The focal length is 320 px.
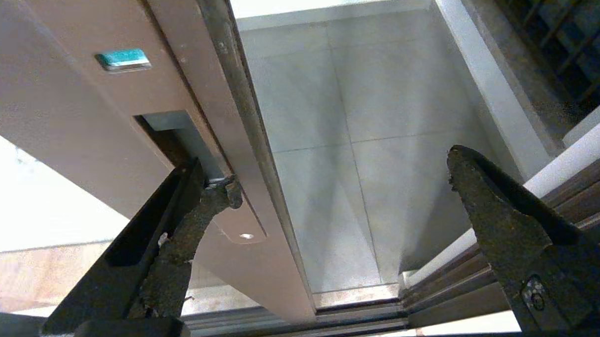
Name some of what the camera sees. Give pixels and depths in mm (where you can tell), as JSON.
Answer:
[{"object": "black-barred window", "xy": [571, 39]}, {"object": "floor tracks", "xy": [334, 322], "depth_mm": 1109}, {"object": "recessed slot handle", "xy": [169, 134]}, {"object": "stepped jamb", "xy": [482, 283]}]

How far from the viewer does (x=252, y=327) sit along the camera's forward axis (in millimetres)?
1070

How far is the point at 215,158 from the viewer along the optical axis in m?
0.246

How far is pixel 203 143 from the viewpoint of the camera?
23.2 centimetres

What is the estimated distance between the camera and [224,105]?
216 millimetres

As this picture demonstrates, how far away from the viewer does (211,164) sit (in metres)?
0.248
